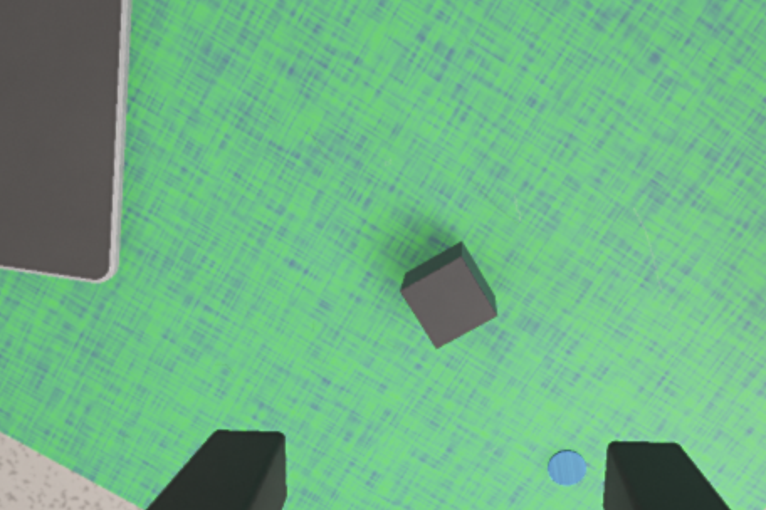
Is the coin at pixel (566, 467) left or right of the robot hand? To bring the tool in line with the coin at pixel (566, 467), nudge it right.
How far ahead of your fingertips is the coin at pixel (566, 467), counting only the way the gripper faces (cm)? The along-axis distance from the fingertips to the coin at pixel (566, 467) works out to 29.1 centimeters.
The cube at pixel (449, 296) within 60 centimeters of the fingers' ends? Yes
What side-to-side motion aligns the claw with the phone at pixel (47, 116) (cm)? Centering the tool tip on the phone at pixel (47, 116) calls for a sideways translation of 19.7 centimeters to the left.
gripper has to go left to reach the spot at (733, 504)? No
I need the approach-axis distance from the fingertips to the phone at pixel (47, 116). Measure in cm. Along the gripper's pointing direction, the phone at pixel (47, 116) lies ahead of the fingertips by 28.7 centimeters.
